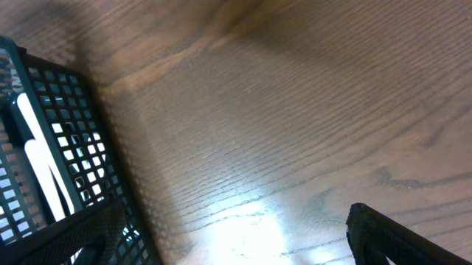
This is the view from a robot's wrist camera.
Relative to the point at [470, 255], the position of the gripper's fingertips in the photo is higher.
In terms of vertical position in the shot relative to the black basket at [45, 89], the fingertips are further down.
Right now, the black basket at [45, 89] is 20.4 cm from the gripper tips.
